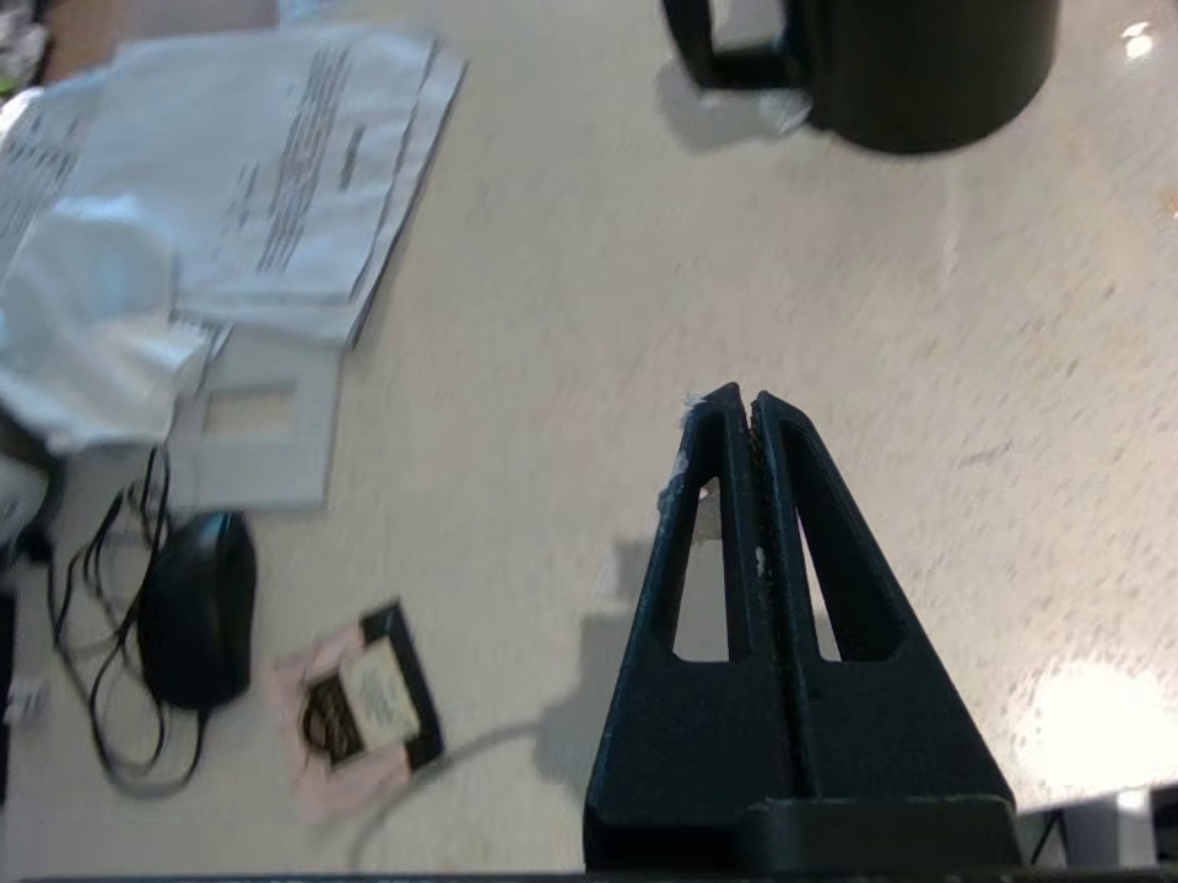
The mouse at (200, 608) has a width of 2.7 in.
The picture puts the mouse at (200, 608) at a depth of 18.2 in.
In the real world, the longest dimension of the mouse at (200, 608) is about 4.6 in.
